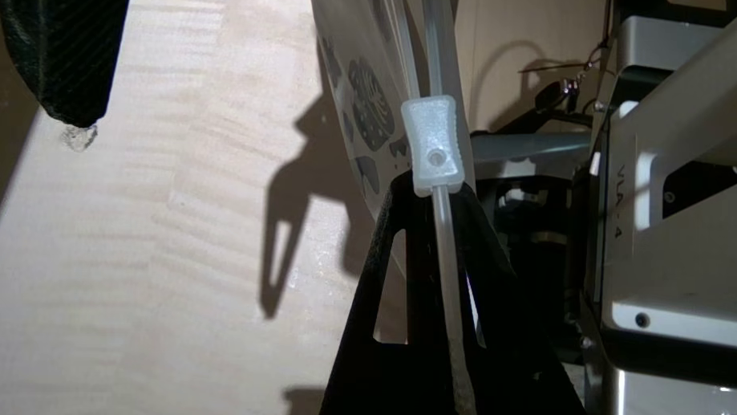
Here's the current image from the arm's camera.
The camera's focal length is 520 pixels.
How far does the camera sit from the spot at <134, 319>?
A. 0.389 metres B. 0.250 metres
B
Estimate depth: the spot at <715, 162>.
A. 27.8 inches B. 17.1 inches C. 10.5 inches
B
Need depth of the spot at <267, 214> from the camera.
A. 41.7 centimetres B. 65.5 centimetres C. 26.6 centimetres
C
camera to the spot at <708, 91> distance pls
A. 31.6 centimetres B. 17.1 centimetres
A
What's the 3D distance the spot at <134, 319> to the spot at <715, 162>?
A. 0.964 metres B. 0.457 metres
B
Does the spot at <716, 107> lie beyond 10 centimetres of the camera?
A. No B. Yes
B
